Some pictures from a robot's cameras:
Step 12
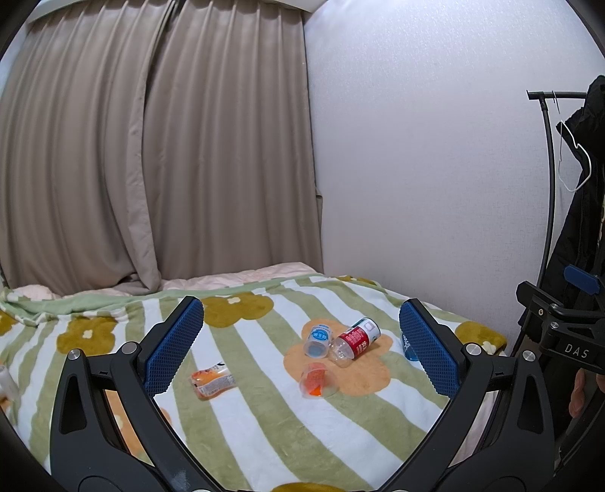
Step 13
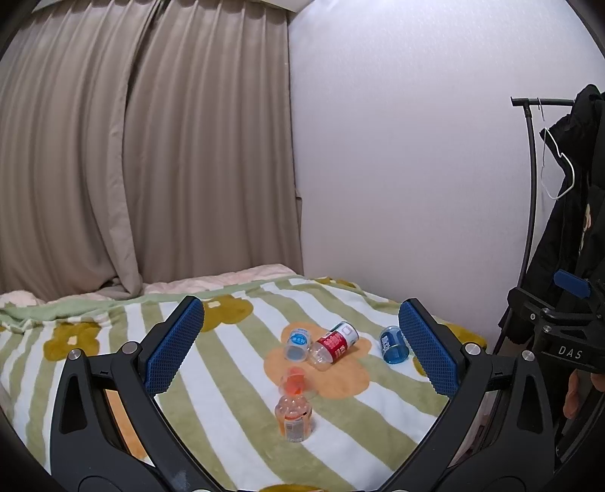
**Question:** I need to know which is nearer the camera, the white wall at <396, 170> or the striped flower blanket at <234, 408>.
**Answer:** the striped flower blanket

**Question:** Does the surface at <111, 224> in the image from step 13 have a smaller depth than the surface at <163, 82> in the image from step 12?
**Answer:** yes

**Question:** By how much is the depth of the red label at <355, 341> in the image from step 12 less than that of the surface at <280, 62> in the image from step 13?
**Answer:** 0.654 meters

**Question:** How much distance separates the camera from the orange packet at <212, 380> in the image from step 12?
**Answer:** ~0.370 meters

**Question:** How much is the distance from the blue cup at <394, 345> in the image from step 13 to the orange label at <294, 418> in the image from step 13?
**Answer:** ~0.291 meters

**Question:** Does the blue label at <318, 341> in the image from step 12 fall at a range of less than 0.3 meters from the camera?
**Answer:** no

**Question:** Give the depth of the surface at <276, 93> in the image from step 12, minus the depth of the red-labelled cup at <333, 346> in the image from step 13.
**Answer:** 0.643 meters

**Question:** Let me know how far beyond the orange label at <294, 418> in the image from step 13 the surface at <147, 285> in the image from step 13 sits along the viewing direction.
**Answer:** ~0.613 meters

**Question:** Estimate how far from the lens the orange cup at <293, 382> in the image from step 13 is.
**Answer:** ~0.419 meters

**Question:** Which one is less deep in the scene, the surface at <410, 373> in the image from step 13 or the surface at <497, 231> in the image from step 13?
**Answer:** the surface at <410, 373> in the image from step 13

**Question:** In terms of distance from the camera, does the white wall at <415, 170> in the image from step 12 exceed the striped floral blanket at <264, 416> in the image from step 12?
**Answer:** yes

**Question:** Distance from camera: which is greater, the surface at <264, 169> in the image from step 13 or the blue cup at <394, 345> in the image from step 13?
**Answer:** the surface at <264, 169> in the image from step 13

